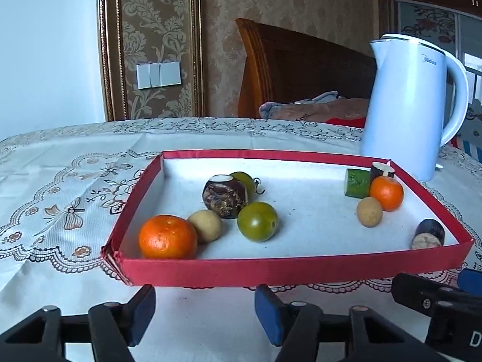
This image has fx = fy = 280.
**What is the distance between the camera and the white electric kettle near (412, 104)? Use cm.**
32.5 cm

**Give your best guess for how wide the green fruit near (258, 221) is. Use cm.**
3.5 cm

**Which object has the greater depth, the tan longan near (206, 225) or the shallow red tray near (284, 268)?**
The tan longan

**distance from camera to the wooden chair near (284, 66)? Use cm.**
120.6 cm

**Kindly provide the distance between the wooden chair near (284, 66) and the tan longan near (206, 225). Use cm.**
130.4 cm

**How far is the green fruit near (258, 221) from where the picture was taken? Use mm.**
230 mm

